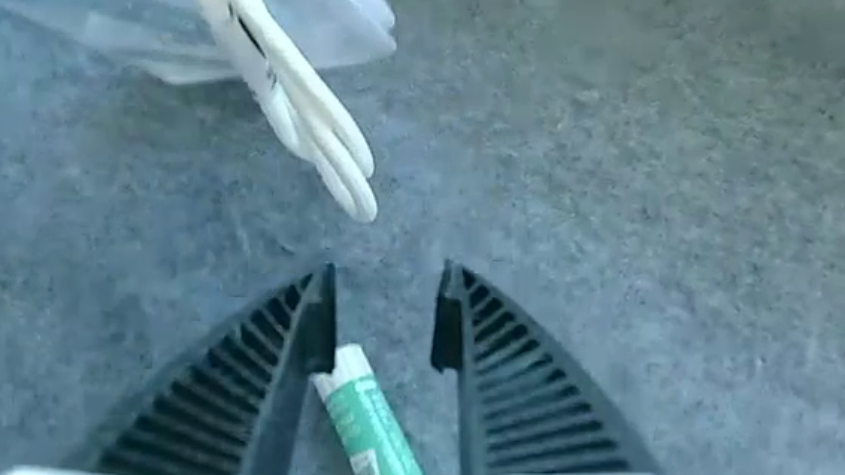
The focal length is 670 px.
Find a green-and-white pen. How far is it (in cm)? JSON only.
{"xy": [375, 442], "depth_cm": 22.1}
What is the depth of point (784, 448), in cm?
23.4
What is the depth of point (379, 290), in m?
0.263
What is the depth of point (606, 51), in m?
0.350
